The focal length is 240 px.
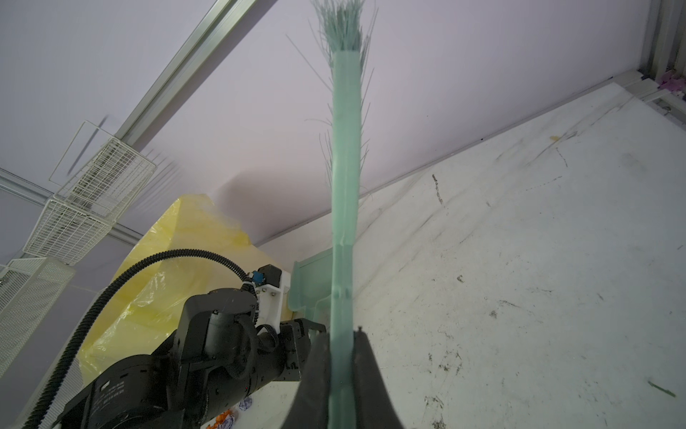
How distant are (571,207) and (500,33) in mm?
244

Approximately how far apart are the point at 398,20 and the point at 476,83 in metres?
0.162

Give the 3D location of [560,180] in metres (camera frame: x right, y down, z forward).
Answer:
(0.306, -0.035, 0.332)

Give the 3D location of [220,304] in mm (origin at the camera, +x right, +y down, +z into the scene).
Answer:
(-119, 92, 244)

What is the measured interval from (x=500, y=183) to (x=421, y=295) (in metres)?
0.207

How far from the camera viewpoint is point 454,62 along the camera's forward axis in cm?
37.3

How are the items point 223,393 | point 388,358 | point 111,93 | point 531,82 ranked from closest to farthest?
point 223,393 → point 388,358 → point 531,82 → point 111,93

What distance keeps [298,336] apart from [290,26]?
0.407m

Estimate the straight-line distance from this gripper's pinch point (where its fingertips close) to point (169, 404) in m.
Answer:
0.226

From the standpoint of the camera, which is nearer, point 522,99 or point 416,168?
point 522,99

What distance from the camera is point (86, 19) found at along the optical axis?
1.124 ft

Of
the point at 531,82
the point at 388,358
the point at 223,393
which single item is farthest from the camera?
the point at 531,82

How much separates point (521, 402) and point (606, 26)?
469 millimetres

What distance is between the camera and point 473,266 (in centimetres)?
34.2

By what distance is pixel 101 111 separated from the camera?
17.37 inches

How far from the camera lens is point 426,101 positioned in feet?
1.377

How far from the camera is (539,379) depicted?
0.818 feet

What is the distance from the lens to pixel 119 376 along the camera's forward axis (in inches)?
8.45

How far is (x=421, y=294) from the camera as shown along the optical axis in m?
0.366

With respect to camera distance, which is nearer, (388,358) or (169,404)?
(169,404)

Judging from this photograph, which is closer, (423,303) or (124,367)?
(124,367)

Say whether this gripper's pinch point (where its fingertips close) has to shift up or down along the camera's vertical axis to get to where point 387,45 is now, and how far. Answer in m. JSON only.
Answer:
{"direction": "up", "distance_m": 0.278}

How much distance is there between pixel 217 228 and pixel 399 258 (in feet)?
1.051

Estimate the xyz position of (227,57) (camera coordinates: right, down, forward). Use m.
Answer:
(-0.175, -0.220, 0.376)

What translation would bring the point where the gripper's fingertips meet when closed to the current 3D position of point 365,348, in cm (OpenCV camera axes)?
(1.0, -0.6, -1.3)

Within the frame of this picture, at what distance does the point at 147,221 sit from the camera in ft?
2.302

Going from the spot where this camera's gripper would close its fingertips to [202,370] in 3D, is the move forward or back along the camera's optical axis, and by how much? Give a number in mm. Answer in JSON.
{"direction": "forward", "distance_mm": 134}
